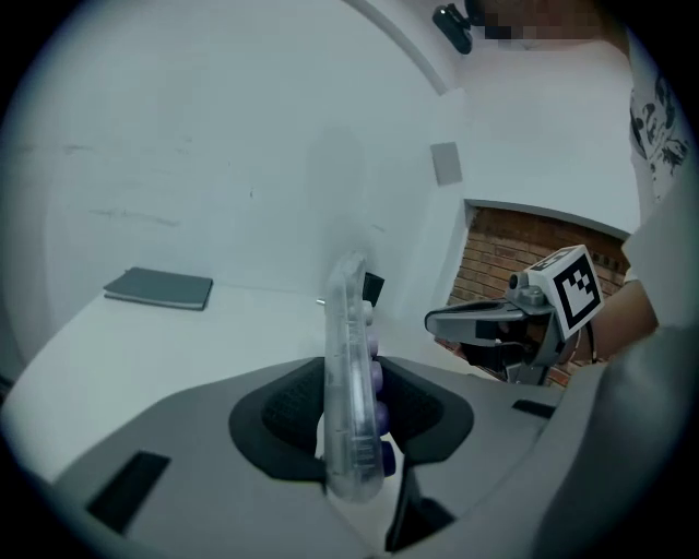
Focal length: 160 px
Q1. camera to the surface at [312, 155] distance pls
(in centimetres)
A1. 42.6

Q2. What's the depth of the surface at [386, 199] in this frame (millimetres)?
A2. 650

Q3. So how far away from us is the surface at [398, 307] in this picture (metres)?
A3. 0.954

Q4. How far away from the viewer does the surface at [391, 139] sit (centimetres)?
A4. 56.9

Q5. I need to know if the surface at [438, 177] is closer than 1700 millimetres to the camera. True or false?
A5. True

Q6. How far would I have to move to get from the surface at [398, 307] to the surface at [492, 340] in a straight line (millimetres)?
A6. 840

